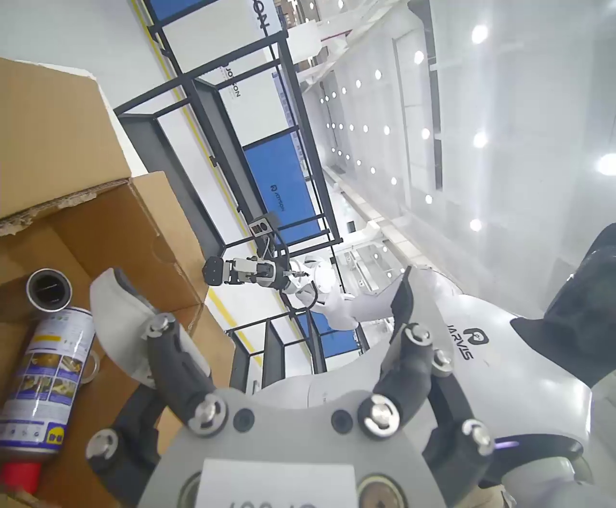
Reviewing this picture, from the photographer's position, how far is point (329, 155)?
241.17 inches

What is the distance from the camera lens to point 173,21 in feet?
7.103

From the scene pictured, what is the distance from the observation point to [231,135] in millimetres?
1118

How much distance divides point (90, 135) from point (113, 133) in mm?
43

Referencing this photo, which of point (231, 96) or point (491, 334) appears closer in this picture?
point (491, 334)

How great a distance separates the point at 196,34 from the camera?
224.4 cm

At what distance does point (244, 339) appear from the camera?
220.7cm

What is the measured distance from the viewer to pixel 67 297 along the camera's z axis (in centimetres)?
26.0

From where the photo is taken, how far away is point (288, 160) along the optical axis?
9.456 feet

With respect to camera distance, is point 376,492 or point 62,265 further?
point 62,265

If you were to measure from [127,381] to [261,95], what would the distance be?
2999 mm

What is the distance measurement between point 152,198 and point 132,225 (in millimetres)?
50

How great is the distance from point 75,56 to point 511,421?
7.508 ft

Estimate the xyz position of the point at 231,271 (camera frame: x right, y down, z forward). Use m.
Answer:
(-0.126, 0.026, 0.465)

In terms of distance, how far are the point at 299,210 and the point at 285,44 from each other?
2.554 m

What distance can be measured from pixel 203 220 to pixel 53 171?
1.179m

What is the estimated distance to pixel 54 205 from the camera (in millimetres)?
197

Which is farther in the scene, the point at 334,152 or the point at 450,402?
the point at 334,152

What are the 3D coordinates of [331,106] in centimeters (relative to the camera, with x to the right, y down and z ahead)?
(89.2, -367.6, 545.9)

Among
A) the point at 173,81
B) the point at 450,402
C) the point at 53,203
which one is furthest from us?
the point at 173,81

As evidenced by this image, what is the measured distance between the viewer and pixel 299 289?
50.2 cm

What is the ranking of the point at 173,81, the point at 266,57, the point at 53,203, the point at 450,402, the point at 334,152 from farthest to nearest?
1. the point at 334,152
2. the point at 266,57
3. the point at 173,81
4. the point at 53,203
5. the point at 450,402

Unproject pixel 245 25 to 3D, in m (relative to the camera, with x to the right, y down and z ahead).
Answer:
(-0.508, -2.405, 2.230)
